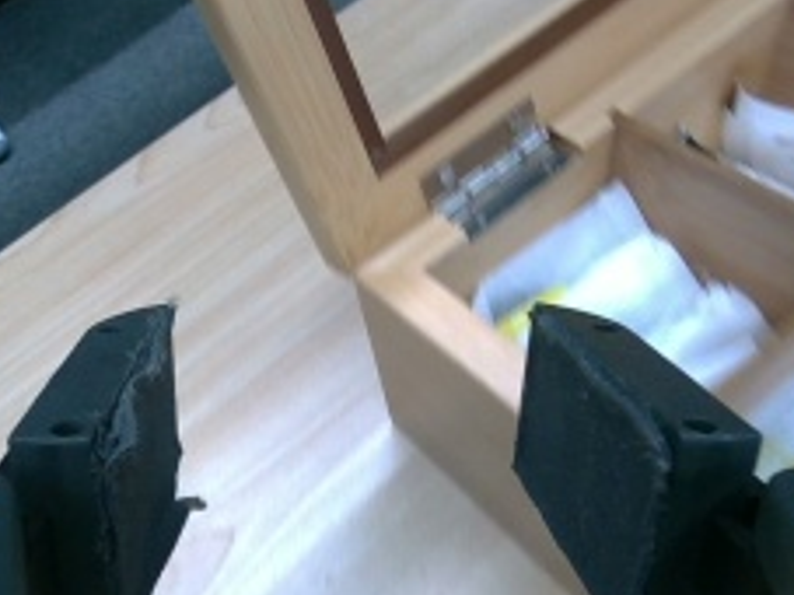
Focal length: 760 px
left or right: which way must the box @ column 603, row 78 shift to be centred horizontally in the frame? left
Hey, the place where the lid @ column 358, row 162 is: how would the silver hinge @ column 515, row 155 have to move to get there, in the camera's left/right, up/down and forward/back? In cm, please. No need to be exact. left 4 cm, down 1 cm, back 2 cm
Given a 3.3 cm finger opening, is the silver hinge @ column 515, row 155 too wide? Answer yes or no. no
